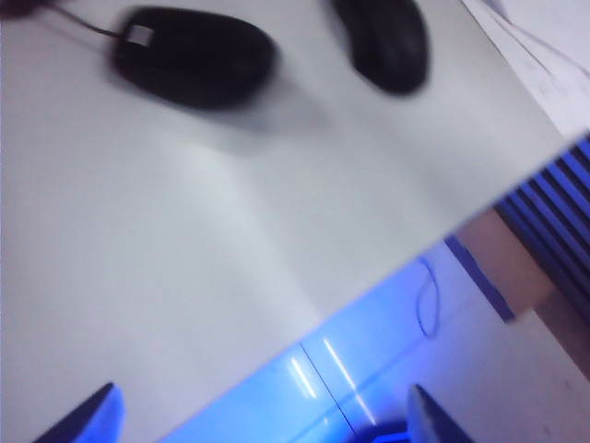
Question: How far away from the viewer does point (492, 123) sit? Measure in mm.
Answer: 348 millimeters.

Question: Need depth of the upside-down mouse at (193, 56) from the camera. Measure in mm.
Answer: 266 millimeters.

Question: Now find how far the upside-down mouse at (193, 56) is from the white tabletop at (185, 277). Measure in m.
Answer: 0.139 meters.

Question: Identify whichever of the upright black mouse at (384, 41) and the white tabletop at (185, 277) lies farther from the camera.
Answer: The upright black mouse.

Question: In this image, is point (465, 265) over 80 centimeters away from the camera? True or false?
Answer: True.

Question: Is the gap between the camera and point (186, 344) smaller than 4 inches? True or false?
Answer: False.

